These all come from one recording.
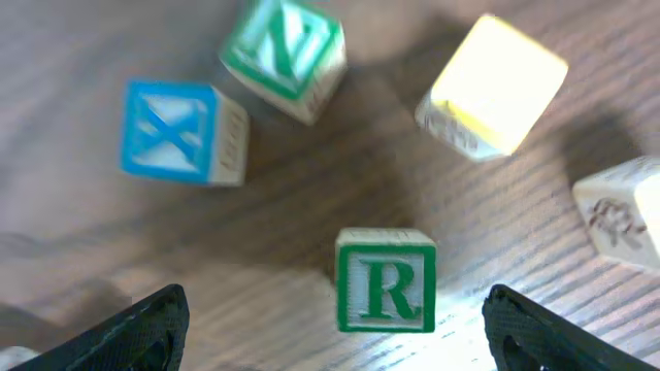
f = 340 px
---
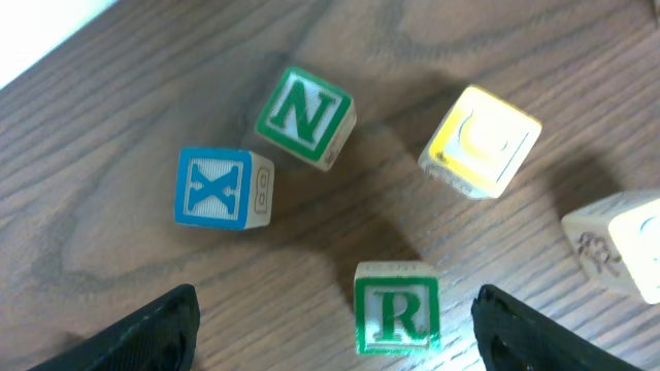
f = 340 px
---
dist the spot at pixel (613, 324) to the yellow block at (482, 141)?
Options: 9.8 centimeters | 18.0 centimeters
9.8 centimeters
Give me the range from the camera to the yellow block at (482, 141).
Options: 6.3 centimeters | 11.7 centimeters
11.7 centimeters
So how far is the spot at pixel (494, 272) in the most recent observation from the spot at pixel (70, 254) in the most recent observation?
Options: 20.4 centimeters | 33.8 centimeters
20.4 centimeters
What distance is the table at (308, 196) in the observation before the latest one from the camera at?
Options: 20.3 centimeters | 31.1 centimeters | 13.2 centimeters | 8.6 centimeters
13.2 centimeters
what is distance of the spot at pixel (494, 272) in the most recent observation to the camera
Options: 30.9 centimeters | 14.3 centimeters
14.3 centimeters
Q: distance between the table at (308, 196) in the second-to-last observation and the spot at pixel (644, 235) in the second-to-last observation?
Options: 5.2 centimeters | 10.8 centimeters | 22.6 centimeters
10.8 centimeters
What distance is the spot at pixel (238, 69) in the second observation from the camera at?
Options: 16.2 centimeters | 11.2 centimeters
16.2 centimeters
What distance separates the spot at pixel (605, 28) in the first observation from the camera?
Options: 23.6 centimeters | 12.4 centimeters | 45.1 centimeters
12.4 centimeters
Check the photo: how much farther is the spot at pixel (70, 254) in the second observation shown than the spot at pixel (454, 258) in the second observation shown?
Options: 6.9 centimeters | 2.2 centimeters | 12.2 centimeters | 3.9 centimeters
2.2 centimeters
